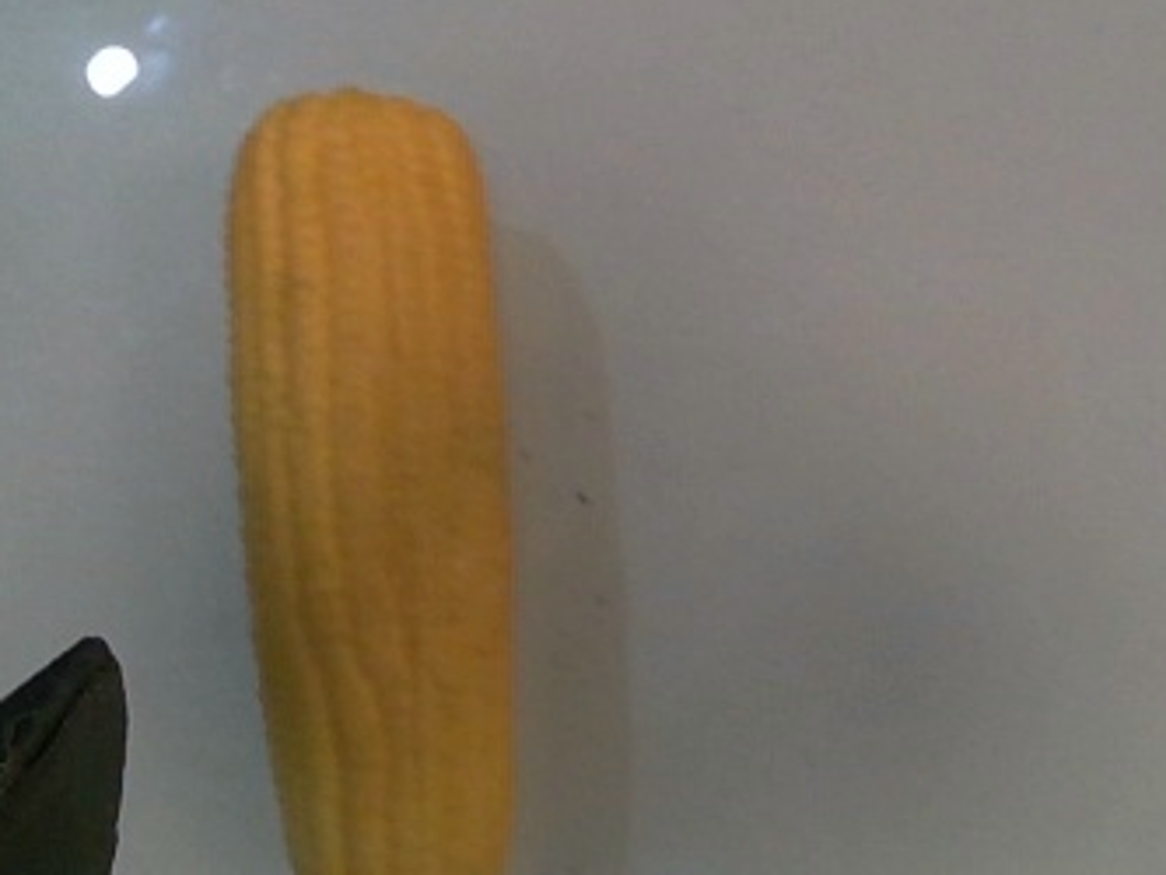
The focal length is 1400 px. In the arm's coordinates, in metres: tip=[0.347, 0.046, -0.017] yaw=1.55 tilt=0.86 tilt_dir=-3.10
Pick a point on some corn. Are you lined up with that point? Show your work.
Corn: pixel (365, 369)
Where the gripper would land if lowered vertically: (687, 806)
Offset right in the picture ≈ -0.048 m
Offset up in the picture ≈ 0.060 m
Picture right, in the arm's axes = (cos(yaw), sin(yaw)) = (cos(1.55), sin(1.55)) = (0.021, 1.000)
Picture up, in the arm's axes = (-sin(yaw), cos(yaw)) = (-1.000, 0.021)
Move = offset right × picture right + offset up × picture up = -0.048 × (0.021, 1.000) + 0.060 × (-1.000, 0.021) = (-0.061, -0.047) m
Goal = tip + move = (0.347, 0.046) + (-0.061, -0.047) = (0.286, -0.001) m
Distance to move = √((-0.061)² + (-0.047)²) = 0.077 m
Lined up (within 0.02 m)? 0.077 ≥ 0.02, so no
